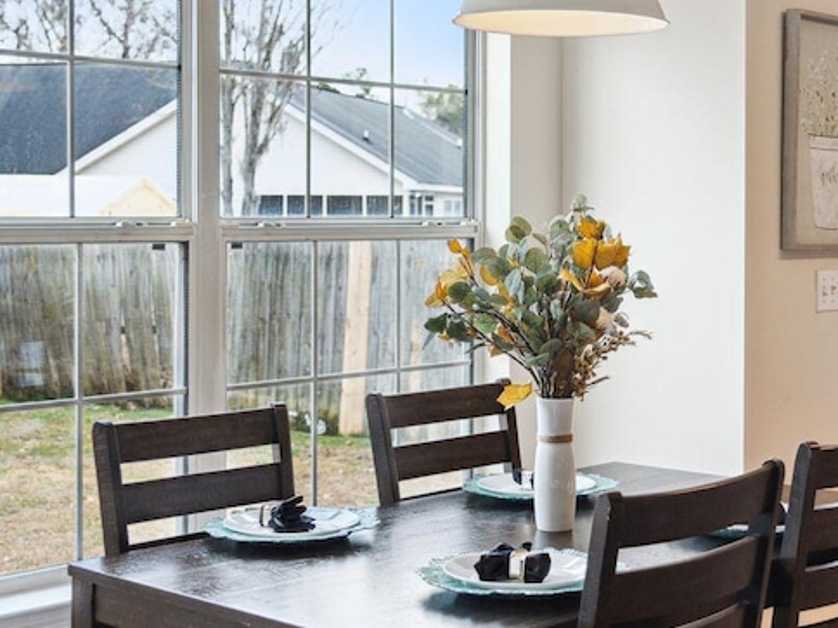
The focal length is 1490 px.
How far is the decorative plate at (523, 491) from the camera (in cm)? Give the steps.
Opposite edges: (462, 489), (616, 488)
True span ~ 33.9 cm
Apparent span = sqrt((616 - 462)**2 + (489 - 488)**2) = 154 px
Distance from the camera = focal length * true span / apparent span = 1490 * 33.9 / 154 = 328.0 cm
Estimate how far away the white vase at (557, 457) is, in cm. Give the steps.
Opposite edges: (555, 398), (555, 535)
True span ~ 26.7 cm
Apparent span = 535 - 398 = 137 px
Distance from the camera = focal length * true span / apparent span = 1490 * 26.7 / 137 = 290.4 cm
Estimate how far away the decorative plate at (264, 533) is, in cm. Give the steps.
Opposite edges: (206, 524), (376, 524)
True span ~ 32.5 cm
Apparent span = 376 - 206 = 170 px
Distance from the camera = focal length * true span / apparent span = 1490 * 32.5 / 170 = 284.9 cm
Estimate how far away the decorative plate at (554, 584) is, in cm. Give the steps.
Opposite edges: (421, 579), (586, 567)
True span ~ 27.4 cm
Apparent span = sqrt((586 - 421)**2 + (579 - 567)**2) = 165 px
Distance from the camera = focal length * true span / apparent span = 1490 * 27.4 / 165 = 247.4 cm
